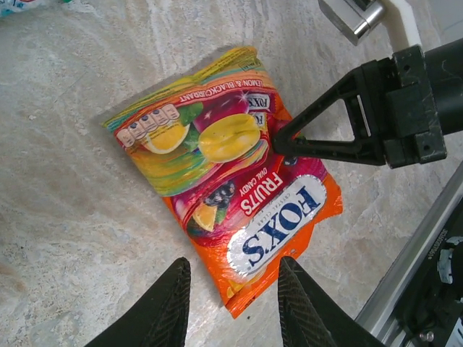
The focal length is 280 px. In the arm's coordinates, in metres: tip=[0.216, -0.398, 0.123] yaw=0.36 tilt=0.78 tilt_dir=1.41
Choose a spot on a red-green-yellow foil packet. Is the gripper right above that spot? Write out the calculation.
Red-green-yellow foil packet: at (248, 204)
Where the gripper would land: (161, 248)
Error right in the image ≈ 0.053 m
Error up in the image ≈ 0.030 m
Image right, in the arm's axes = (cos(yaw), sin(yaw)) = (cos(0.36), sin(0.36)) = (0.936, 0.352)
Image up, in the arm's axes = (-sin(yaw), cos(yaw)) = (-0.352, 0.936)
Move = error right · image right + error up · image up = 0.053 · (0.936, 0.352) + 0.030 · (-0.352, 0.936) = (0.039, 0.047) m
Goal = tip + move = (0.216, -0.398) + (0.039, 0.047) = (0.255, -0.351) m
Distance to move = √(0.039² + 0.047²) = 0.061 m
Lined up (within 0.02 m)? 0.061 ≥ 0.02, so no
